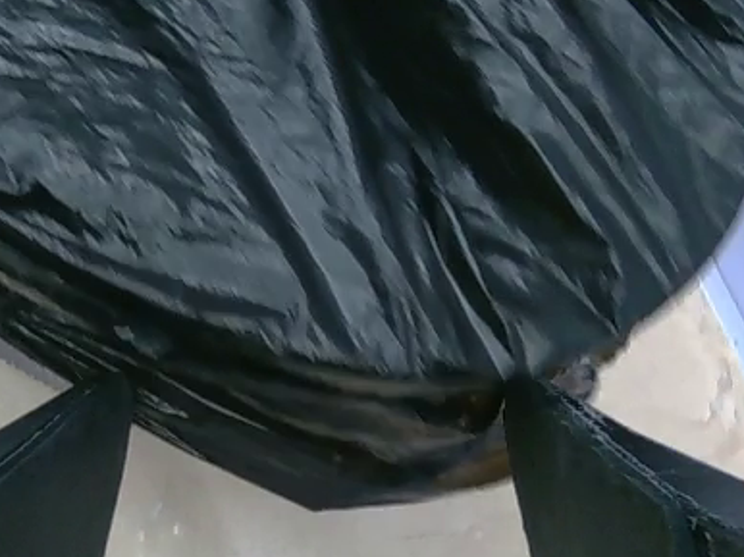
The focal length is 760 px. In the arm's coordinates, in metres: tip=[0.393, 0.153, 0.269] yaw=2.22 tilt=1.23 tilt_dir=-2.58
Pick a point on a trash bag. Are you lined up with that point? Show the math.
Trash bag: at (330, 132)
Where the gripper would land, going straight down: (314, 390)
Error right in the image ~ -0.004 m
Error up in the image ~ 0.041 m
Image right, in the arm's axes = (cos(yaw), sin(yaw)) = (cos(2.22), sin(2.22)) = (-0.605, 0.797)
Image up, in the arm's axes = (-sin(yaw), cos(yaw)) = (-0.797, -0.605)
Move = error right * image right + error up * image up = -0.004 * (-0.605, 0.797) + 0.041 * (-0.797, -0.605) = (-0.030, -0.028) m
Target = tip + move = (0.393, 0.153) + (-0.030, -0.028) = (0.363, 0.125) m
Distance to move = sqrt((-0.030)**2 + (-0.028)**2) = 0.041 m
Lined up (within 0.02 m)? 0.041 >= 0.02, so no
